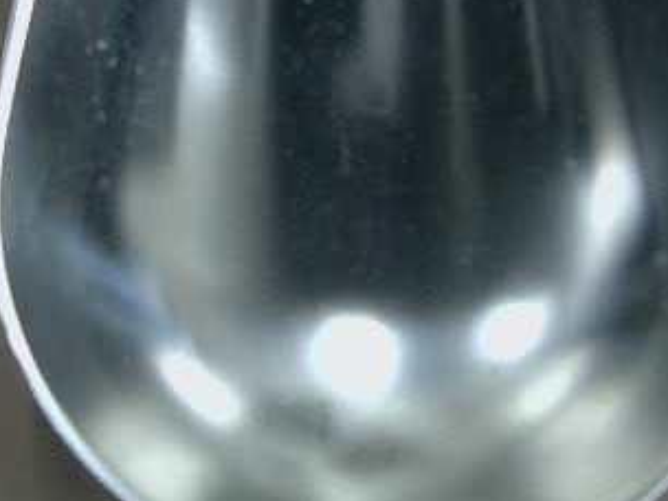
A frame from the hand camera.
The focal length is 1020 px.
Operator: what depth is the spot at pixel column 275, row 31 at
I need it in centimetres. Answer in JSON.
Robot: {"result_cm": 15.6}
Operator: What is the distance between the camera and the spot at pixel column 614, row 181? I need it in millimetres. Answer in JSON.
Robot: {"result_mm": 158}
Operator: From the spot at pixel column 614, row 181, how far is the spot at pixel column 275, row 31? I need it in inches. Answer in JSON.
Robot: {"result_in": 2.3}
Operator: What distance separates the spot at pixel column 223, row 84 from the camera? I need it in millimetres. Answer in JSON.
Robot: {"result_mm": 156}
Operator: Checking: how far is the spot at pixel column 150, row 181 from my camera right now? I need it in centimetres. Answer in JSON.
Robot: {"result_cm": 15.3}
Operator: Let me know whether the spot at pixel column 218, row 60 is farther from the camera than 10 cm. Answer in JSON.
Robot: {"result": true}
